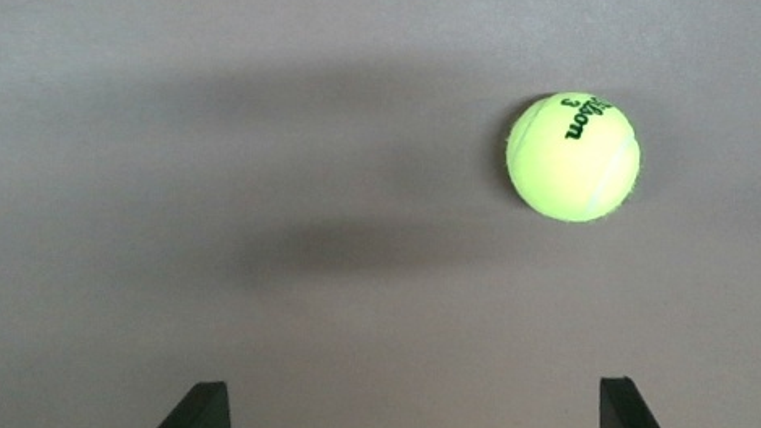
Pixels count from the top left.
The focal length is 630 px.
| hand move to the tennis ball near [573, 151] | 0.070m right, then 0.048m up, then 0.151m forward |
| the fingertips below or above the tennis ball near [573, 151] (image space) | below |
